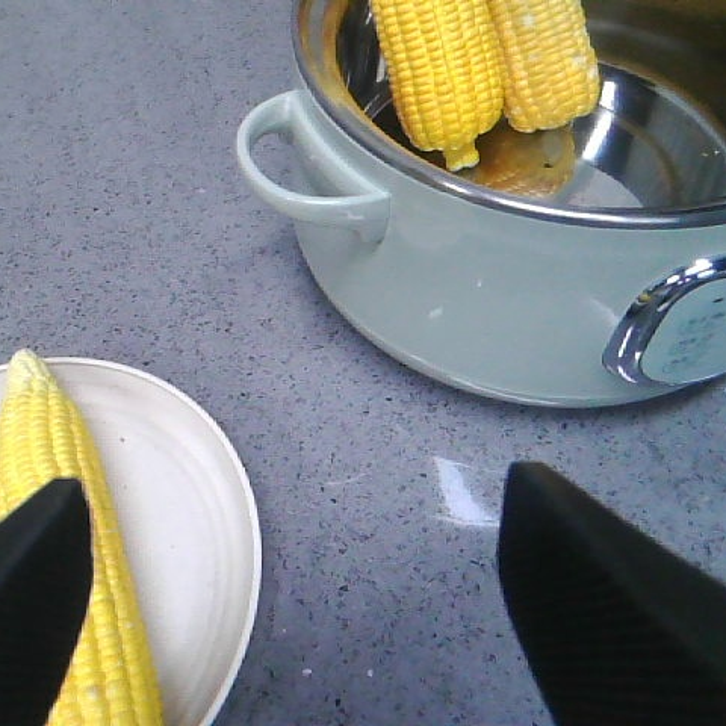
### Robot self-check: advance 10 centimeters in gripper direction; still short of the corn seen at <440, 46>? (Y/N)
Y

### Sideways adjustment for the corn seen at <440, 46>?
right 6.9 centimeters

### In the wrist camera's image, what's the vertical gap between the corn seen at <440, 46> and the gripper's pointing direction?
up 6.7 centimeters

